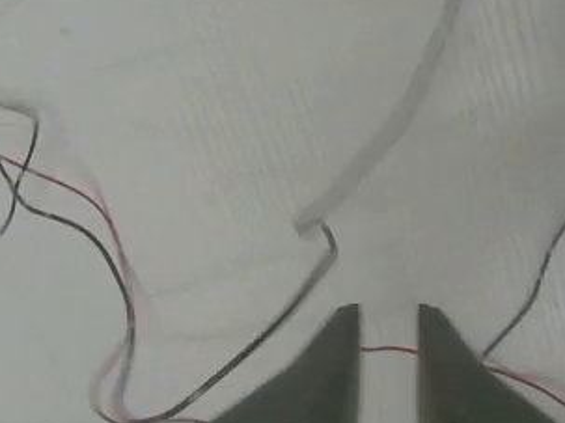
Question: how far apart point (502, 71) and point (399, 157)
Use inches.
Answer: I get 2.0 inches.

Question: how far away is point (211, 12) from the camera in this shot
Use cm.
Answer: Maybe 29.9 centimetres.

